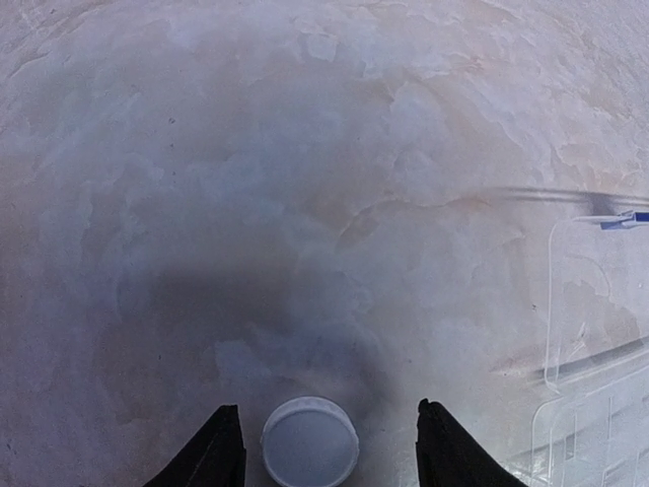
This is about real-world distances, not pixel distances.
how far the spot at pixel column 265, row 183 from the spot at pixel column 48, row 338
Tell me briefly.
Close to 10.1 cm.
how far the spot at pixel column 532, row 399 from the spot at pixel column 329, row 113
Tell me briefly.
Close to 13.8 cm.
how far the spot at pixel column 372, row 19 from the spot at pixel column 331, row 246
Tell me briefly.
Close to 11.4 cm.
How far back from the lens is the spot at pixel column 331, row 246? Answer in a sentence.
The spot at pixel column 331, row 246 sits about 12.1 cm away.
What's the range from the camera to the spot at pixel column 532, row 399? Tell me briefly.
Looks like 11.5 cm.
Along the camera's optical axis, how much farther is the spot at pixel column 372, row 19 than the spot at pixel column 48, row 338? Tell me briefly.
Just about 4.7 cm.
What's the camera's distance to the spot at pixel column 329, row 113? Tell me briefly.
Approximately 13.3 cm.
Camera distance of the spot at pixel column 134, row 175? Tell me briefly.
Estimated at 11.9 cm.
